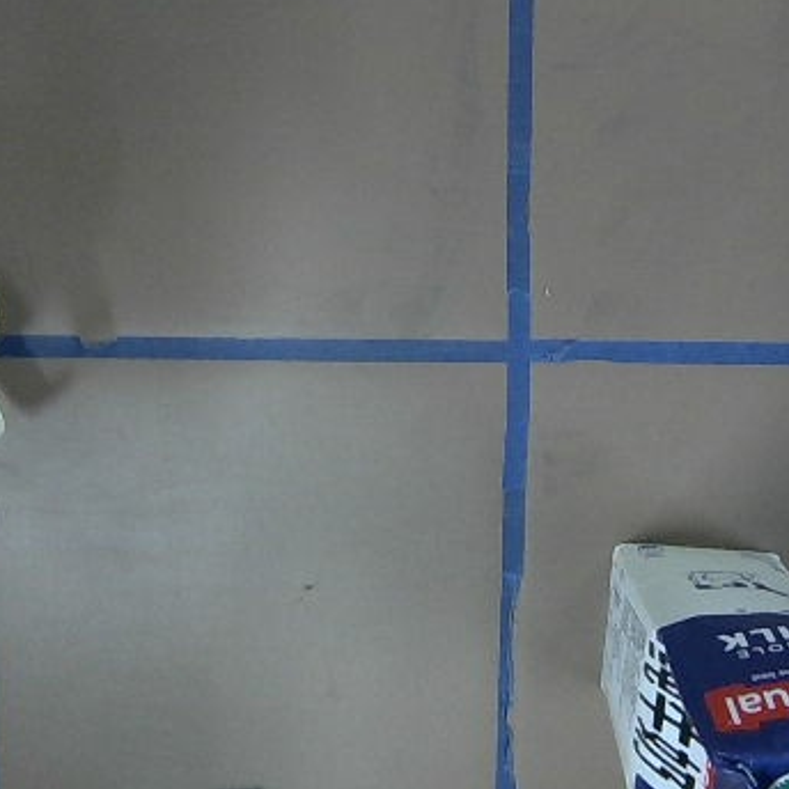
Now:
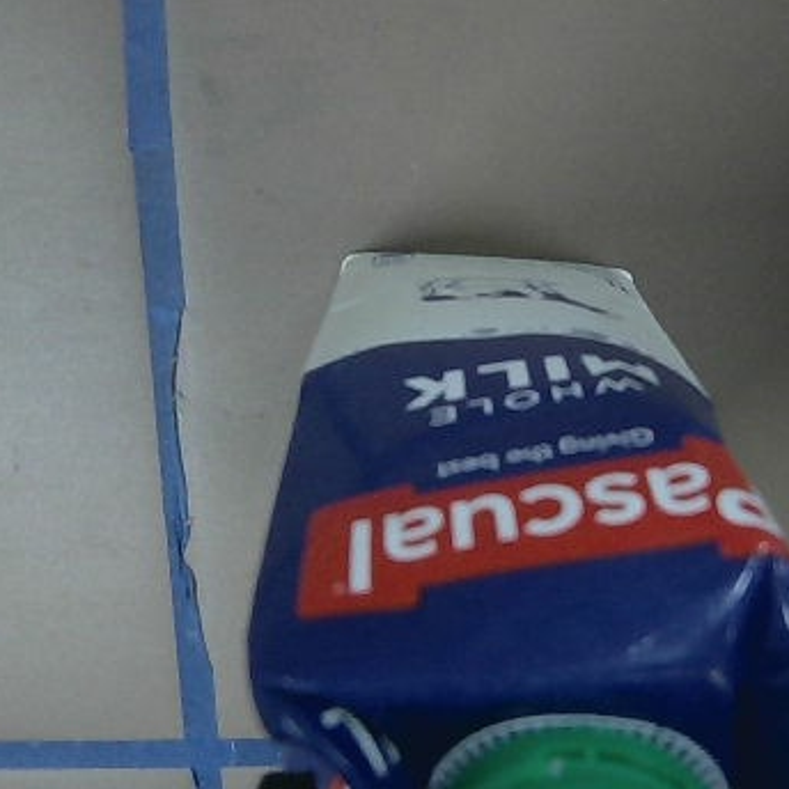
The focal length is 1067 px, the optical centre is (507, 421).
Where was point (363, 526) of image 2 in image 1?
[730, 699]
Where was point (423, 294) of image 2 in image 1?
[693, 583]
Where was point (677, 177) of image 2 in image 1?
out of view
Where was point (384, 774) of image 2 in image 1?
[756, 787]
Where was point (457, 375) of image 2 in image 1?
[740, 634]
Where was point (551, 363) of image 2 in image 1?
[781, 629]
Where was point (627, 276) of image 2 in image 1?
[777, 558]
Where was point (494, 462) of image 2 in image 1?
[773, 675]
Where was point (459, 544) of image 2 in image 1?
[770, 707]
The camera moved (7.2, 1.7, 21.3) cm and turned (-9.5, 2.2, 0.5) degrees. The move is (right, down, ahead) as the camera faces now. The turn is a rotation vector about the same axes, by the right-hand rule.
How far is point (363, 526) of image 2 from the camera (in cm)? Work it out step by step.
Match in image 1: (730, 699)
Lens distortion: small
Corrected for the turn = (730, 699) rotated by (9.5, -2.2, -0.5) degrees = (683, 513)
Shift in x = 683 - 363 = 320 px
Pixels from centre = 683 - 507 = 176 px
Depth = (focal length * move right - pixels from centre * move ahead) / shift = (1067 * 7.2 - 176 * 21.3) / 320 = (7682.4 - 3748.8) / 320 = 3933.6 / 320 = 12.3 cm
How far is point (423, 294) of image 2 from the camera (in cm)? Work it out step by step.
Match in image 1: (693, 583)
Lens distortion: small
Corrected for the turn = (693, 583) rotated by (9.5, -2.2, -0.5) degrees = (650, 403)
Shift in x = 650 - 423 = 227 px
Pixels from centre = 650 - 507 = 143 px
Depth = (focal length * move right - pixels from centre * move ahead) / shift = (1067 * 7.2 - 143 * 21.3) / 227 = (7682.4 - 3045.9) / 227 = 4636.5 / 227 = 20.4 cm
